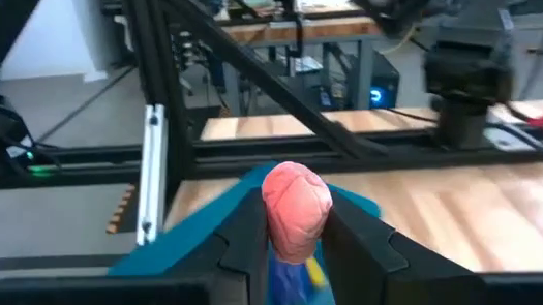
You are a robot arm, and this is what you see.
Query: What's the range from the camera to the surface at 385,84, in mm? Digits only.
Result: 1739
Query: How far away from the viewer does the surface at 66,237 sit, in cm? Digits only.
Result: 155.4
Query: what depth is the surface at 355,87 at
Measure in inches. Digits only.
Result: 59.8
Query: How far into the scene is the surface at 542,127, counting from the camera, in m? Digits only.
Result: 0.430
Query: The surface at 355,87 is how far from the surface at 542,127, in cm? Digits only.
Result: 112.0
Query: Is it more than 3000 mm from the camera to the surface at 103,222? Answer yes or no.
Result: No.
